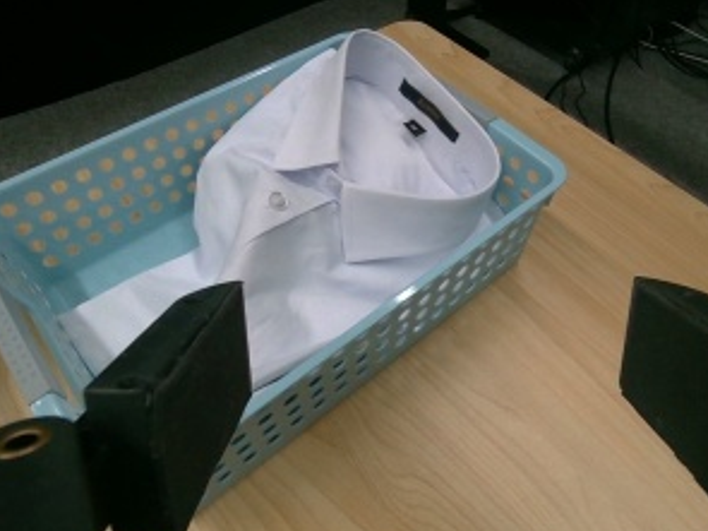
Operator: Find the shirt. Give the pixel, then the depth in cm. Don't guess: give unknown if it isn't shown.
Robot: column 349, row 212, 32.3cm
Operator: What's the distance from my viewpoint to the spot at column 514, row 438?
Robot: 29.4cm
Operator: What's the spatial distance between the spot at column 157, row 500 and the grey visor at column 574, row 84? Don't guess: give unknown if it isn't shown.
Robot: unknown
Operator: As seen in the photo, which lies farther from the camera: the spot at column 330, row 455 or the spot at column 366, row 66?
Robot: The spot at column 366, row 66
